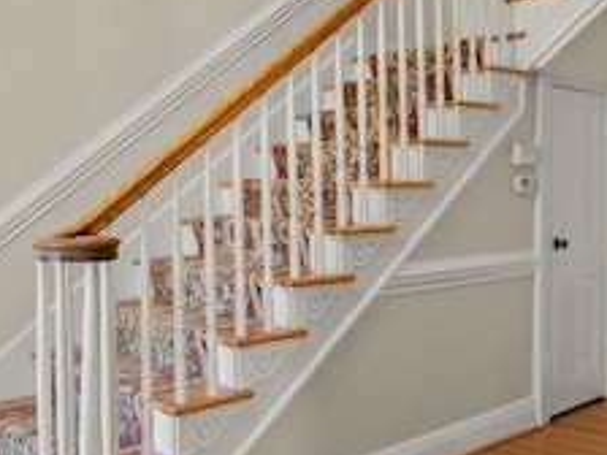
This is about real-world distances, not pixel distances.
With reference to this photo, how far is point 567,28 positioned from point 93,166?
7.10ft

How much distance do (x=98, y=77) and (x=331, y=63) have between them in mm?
1270

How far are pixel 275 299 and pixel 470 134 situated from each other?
128 cm

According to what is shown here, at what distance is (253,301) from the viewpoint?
282 cm

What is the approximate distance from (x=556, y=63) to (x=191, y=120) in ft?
5.72

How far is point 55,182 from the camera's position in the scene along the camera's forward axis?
10.5ft

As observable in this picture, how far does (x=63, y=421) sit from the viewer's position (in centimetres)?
207

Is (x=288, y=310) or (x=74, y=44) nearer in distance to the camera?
(x=288, y=310)

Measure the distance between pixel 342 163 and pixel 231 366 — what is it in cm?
84

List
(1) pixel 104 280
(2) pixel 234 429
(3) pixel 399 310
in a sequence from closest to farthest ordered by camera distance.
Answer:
(1) pixel 104 280
(2) pixel 234 429
(3) pixel 399 310

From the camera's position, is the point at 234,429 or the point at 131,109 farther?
the point at 131,109

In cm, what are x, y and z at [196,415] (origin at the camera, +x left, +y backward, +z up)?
(33, -241, -58)

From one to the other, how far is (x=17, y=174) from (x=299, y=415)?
4.87 feet

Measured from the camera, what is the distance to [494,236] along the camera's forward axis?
11.9 feet

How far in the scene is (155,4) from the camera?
3.51 m

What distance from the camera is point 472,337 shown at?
11.7 feet

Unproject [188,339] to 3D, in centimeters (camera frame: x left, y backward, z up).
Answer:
(41, -275, -40)

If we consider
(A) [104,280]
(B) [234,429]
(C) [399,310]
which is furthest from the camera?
(C) [399,310]

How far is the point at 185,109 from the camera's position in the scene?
3.64m

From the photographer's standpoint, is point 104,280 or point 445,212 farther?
point 445,212

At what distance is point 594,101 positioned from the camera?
420 cm

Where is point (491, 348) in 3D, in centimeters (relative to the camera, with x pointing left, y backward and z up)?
(-88, -367, -56)

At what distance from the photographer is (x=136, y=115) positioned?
135 inches
